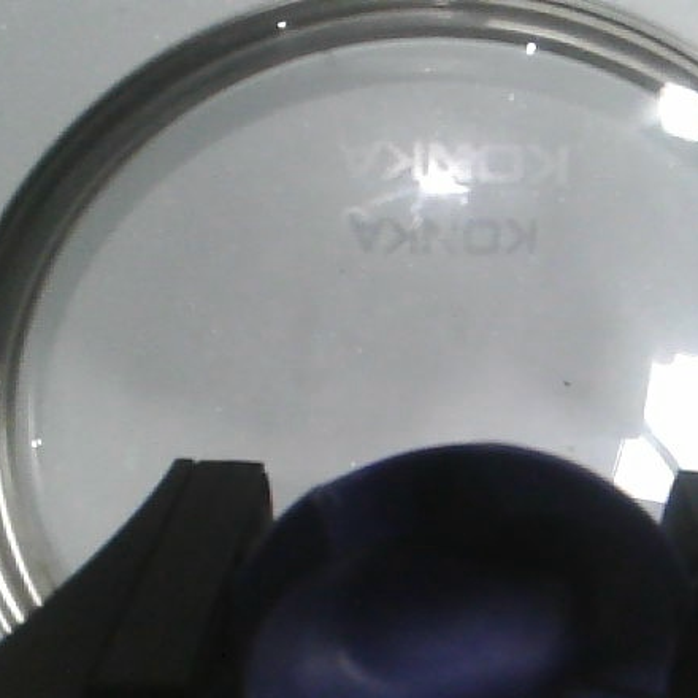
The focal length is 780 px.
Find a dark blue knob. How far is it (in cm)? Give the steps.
Position in the image: (465, 619)
Opposite edges: (240, 602), (679, 602)
Size in pixels = 679 - 240 = 439 px
True size: about 5.2 cm
Depth = focal length * true size / size in pixels = 780 * 5.2 / 439 = 9.2 cm
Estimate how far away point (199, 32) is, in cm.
13.0
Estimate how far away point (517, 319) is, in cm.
14.7
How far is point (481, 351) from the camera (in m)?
0.15
